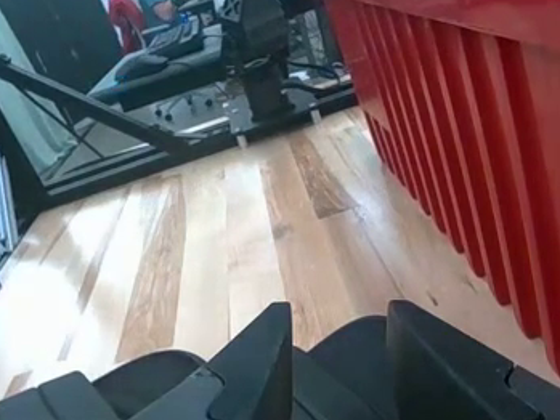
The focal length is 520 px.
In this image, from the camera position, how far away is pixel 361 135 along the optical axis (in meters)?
0.64

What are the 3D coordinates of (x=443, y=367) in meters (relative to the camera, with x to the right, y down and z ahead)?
(0.024, 0.023, 0.074)

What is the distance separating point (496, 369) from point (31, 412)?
0.896ft

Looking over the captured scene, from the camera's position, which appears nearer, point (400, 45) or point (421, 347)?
point (421, 347)

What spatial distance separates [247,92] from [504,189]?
540 mm

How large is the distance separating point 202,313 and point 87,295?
0.478ft

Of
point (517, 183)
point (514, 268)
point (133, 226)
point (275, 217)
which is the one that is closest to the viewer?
point (517, 183)

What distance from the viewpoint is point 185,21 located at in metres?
1.31

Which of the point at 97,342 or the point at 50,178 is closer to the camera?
the point at 97,342

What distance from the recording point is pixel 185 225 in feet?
1.84

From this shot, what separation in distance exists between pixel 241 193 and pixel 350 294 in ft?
0.84

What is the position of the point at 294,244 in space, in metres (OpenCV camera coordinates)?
(0.013, 0.030, 0.454)

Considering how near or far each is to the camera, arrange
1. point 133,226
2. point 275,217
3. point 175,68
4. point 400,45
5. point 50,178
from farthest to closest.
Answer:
point 175,68
point 50,178
point 133,226
point 275,217
point 400,45

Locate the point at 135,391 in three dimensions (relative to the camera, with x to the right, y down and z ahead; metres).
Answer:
(-0.084, 0.106, 0.301)

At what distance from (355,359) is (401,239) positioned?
16.5 centimetres

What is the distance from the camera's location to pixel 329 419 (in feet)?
0.71

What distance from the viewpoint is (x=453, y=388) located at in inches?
2.80

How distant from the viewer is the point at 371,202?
47.6 centimetres

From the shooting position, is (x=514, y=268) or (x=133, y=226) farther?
(x=133, y=226)

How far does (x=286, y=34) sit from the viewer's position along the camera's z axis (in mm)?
689

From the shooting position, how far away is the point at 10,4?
343.2 cm

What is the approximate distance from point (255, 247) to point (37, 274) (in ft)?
0.85

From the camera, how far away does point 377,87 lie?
1.340 ft
